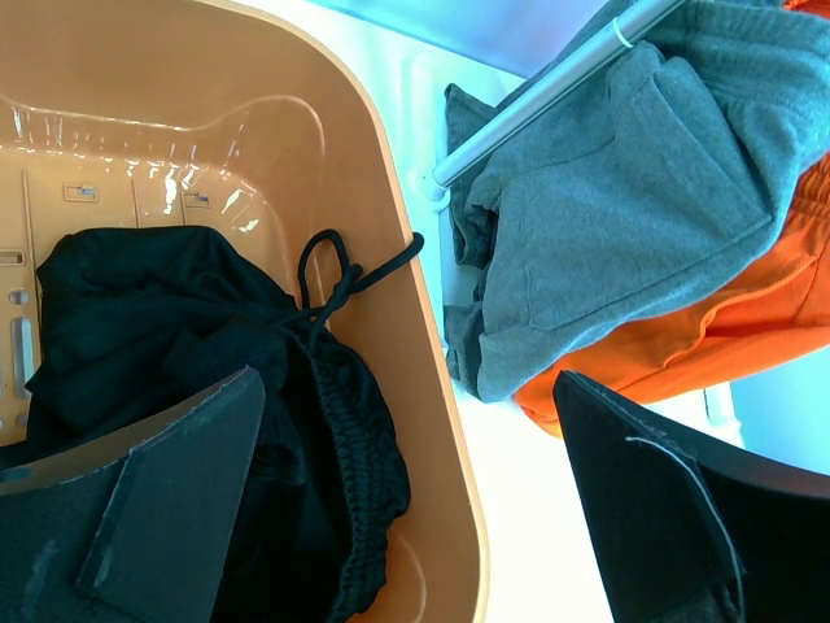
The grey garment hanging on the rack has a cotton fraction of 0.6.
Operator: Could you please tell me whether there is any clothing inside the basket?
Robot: Yes, there is a dark garment in the basket.
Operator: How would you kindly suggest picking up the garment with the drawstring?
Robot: Pinch the waistband and lift gently.
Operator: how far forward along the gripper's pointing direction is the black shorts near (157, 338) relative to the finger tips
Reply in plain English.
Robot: Around 8.6 centimetres to go.
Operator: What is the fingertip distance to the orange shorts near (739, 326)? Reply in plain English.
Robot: It's 32.9 centimetres.
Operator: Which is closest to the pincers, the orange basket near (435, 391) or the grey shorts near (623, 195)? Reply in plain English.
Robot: The nearer one: the orange basket.
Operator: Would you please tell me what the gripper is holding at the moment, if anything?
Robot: Nothing, its jaws are open.
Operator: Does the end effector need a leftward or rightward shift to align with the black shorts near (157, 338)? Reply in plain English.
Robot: That's left.
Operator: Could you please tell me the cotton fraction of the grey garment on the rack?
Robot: The grey garment has a cotton fraction of 0.6.
